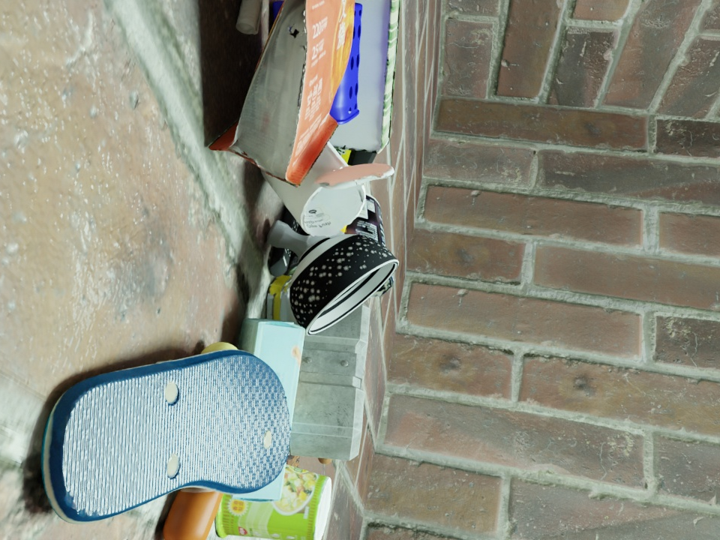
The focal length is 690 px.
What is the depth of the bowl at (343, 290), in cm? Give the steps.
Edges: (294, 322), (386, 247)
Physical size ≈ 12.2 cm
Apparent size = √((386 − 294)² + (322 − 247)²) = 119 px
Distance = focal length × physical size / apparent size = 690 × 12.2 / 119 = 70.7 cm
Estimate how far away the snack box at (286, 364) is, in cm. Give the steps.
Edges: (274, 321), (252, 501)
Physical size ≈ 18.2 cm
Apparent size = √((274 − 252)² + (501 − 321)²) = 181 px
Distance = focal length × physical size / apparent size = 690 × 18.2 / 181 = 69.4 cm
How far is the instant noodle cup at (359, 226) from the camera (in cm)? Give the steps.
Edges: (287, 269), (381, 207)
Physical size ≈ 14.5 cm
Apparent size = √((381 − 287)² + (269 − 207)²) = 113 px
Distance = focal length × physical size / apparent size = 690 × 14.5 / 113 = 88.5 cm
